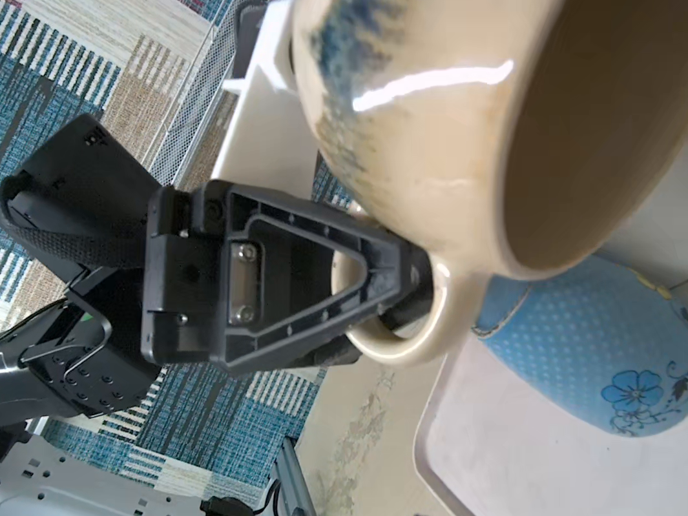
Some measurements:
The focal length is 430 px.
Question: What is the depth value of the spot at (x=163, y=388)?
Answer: Close to 775 millimeters.

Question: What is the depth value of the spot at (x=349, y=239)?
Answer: Close to 149 millimeters.

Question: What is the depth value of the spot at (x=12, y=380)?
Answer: Close to 309 millimeters.

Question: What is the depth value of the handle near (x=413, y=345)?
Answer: Close to 131 millimeters.

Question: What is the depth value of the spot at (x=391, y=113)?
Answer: Close to 92 millimeters.

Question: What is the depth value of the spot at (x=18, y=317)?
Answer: Close to 712 millimeters.

